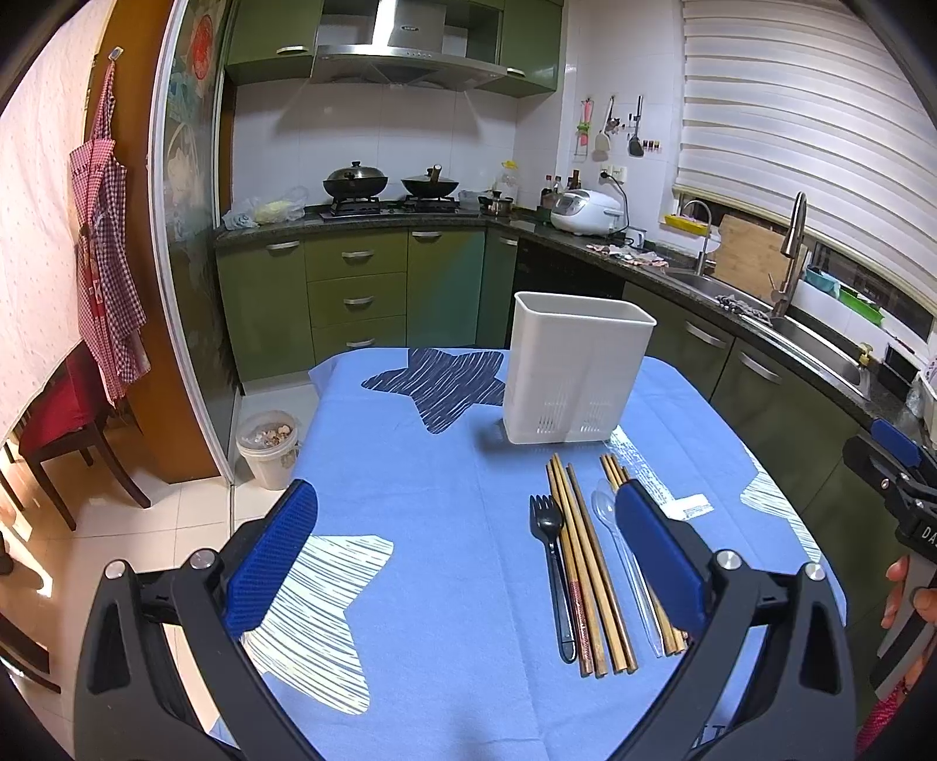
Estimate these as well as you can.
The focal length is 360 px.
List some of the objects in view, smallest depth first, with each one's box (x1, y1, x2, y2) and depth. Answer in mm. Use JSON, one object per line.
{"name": "wooden chopstick", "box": [550, 454, 608, 677], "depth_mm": 185}
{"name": "wooden chopstick", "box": [566, 463, 638, 673], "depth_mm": 187}
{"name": "wooden chopstick", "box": [600, 454, 687, 656], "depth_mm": 192}
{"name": "wooden chopstick", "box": [546, 462, 594, 677], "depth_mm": 213}
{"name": "black plastic fork", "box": [530, 496, 576, 663], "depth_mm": 303}
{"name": "clear plastic spoon", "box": [591, 488, 665, 658], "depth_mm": 329}
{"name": "white trash bin", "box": [504, 292, 656, 444], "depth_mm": 343}
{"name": "wooden cutting board", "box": [712, 215, 789, 303], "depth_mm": 1000}
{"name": "white trash bin", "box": [236, 410, 299, 491], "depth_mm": 1150}
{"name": "white rice cooker", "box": [550, 189, 624, 235], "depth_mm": 1374}
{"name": "black wok", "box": [323, 161, 388, 201], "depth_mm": 1415}
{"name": "black wok", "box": [402, 164, 459, 198], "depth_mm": 1585}

